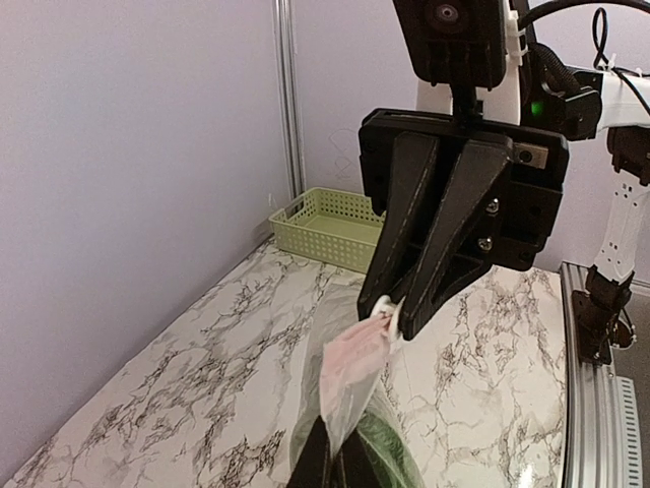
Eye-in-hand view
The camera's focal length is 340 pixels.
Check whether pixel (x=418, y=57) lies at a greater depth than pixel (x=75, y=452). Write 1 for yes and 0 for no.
0
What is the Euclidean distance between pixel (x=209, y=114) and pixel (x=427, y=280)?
approx. 25.3 inches
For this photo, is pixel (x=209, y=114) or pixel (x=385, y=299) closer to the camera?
pixel (x=385, y=299)
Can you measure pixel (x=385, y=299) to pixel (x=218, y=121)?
approx. 25.6 inches
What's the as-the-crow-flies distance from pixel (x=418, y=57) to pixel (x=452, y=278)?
approx. 3.5 inches
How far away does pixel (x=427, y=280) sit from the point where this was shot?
approx. 4.2 inches
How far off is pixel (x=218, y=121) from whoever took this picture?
approx. 25.4 inches
